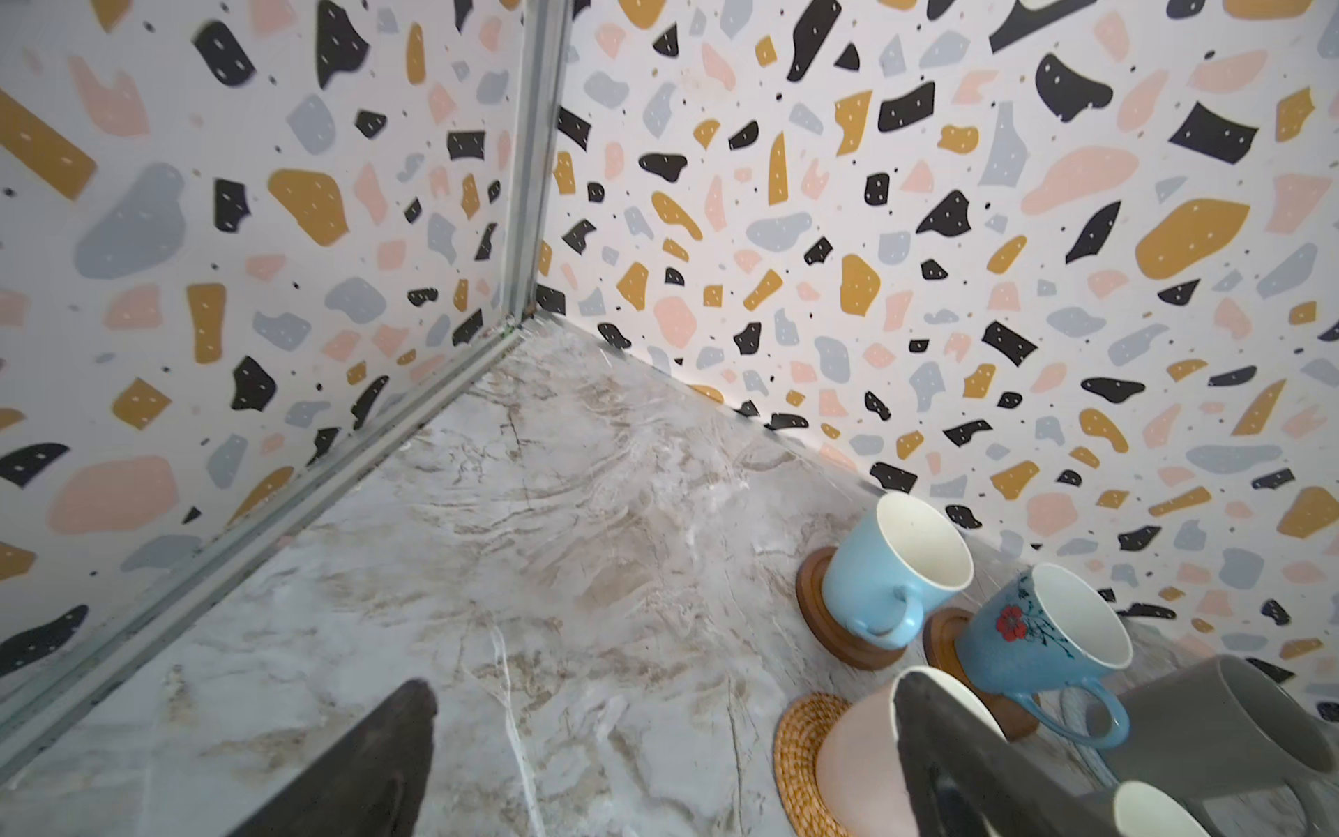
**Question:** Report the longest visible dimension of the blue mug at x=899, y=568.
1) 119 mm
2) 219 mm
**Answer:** 1

